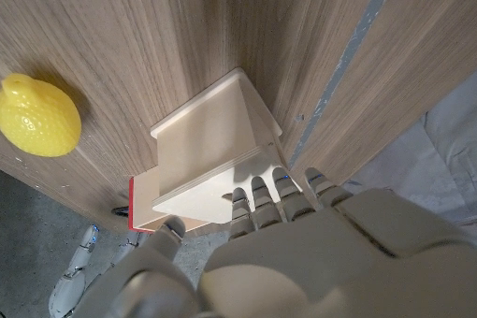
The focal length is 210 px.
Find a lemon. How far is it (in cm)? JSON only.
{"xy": [36, 115], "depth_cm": 17.2}
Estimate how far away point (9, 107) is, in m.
0.16
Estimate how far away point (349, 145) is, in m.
0.45
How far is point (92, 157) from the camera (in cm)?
29.7
